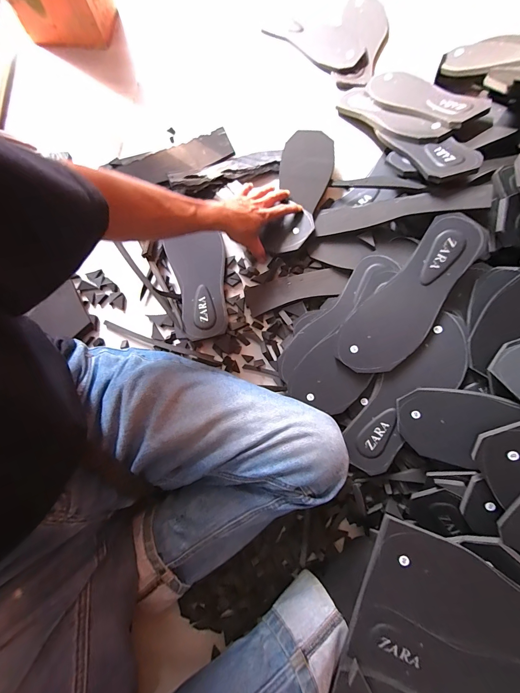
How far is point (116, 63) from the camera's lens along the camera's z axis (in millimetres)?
694

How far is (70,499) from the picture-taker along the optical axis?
0.338 m

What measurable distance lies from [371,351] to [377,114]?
1.508ft

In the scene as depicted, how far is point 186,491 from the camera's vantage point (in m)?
0.418

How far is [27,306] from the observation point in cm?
25.7

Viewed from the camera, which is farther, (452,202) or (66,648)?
(452,202)

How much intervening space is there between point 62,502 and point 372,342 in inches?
17.18

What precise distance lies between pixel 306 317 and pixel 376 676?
0.460 metres

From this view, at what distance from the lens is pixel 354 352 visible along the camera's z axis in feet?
1.499

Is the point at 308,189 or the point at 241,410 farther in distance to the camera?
the point at 308,189

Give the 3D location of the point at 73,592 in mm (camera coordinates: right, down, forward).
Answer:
(-206, 271, 337)

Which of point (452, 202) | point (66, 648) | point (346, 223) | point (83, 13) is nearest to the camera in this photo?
point (66, 648)

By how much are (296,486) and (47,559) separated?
0.293m

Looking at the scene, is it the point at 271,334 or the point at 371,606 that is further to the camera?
the point at 271,334

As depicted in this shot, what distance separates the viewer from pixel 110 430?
0.379m

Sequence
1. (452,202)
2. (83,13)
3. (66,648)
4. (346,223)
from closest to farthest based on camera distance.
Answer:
(66,648) → (452,202) → (346,223) → (83,13)

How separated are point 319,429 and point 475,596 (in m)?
0.239

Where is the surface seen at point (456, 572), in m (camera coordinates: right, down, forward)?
(0.218, 0.251, 0.339)

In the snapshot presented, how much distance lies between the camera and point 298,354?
1.627 ft

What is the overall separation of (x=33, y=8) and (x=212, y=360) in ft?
2.706

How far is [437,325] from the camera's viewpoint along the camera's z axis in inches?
17.17

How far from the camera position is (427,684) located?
337mm

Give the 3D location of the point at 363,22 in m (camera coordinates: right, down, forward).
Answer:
(0.216, -0.676, 0.630)
